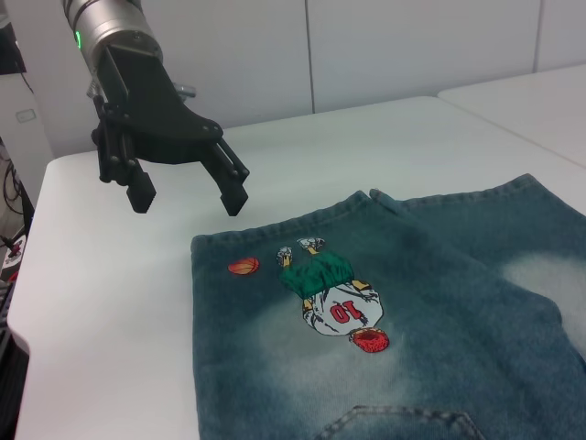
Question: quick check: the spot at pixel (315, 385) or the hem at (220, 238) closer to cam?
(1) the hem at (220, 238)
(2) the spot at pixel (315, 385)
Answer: (2)

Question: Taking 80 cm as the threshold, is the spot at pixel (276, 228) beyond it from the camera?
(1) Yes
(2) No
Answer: (2)

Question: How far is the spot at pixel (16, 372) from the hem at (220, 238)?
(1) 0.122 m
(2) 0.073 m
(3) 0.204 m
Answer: (3)

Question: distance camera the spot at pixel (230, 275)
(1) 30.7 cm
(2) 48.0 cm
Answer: (2)

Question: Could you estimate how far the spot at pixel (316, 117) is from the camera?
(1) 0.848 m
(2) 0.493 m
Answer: (1)

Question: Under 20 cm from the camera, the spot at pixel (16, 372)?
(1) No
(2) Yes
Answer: (1)

